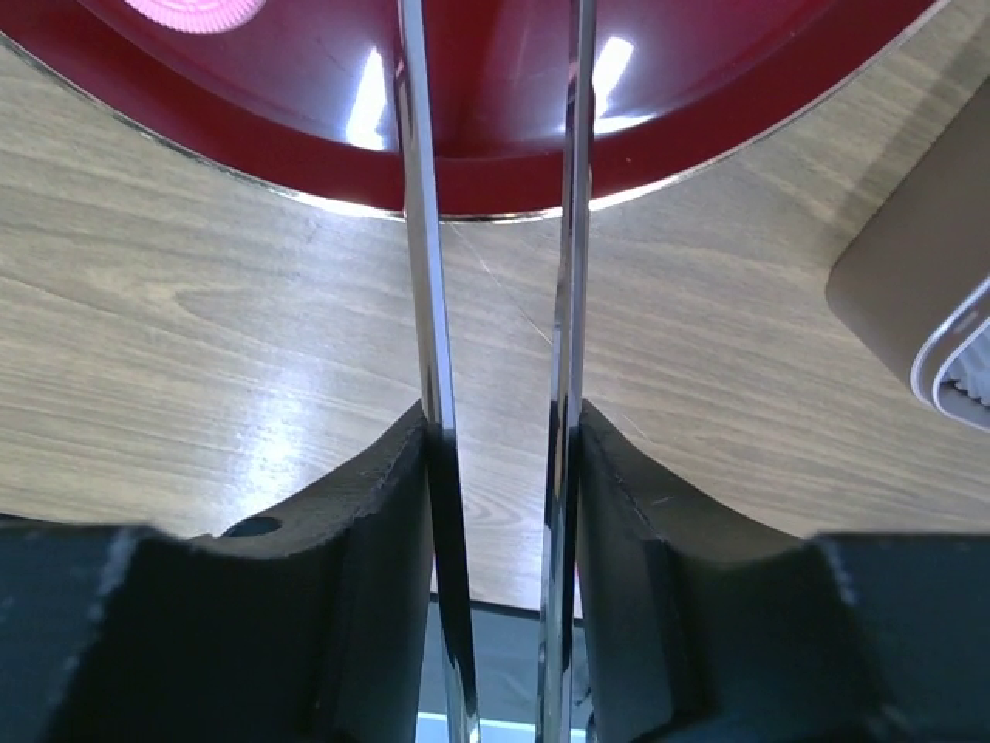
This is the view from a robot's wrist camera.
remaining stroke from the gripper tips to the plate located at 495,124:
0.091 meters.
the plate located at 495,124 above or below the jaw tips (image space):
Above.
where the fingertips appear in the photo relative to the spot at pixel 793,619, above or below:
Above.
